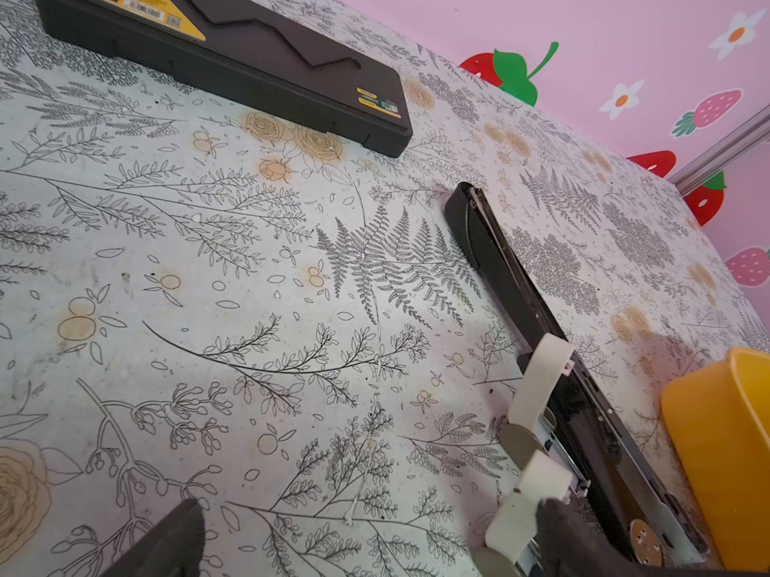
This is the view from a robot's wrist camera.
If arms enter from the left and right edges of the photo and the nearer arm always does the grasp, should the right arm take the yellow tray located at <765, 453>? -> yes
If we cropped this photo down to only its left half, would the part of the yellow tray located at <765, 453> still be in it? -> no
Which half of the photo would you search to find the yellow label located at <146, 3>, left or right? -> left
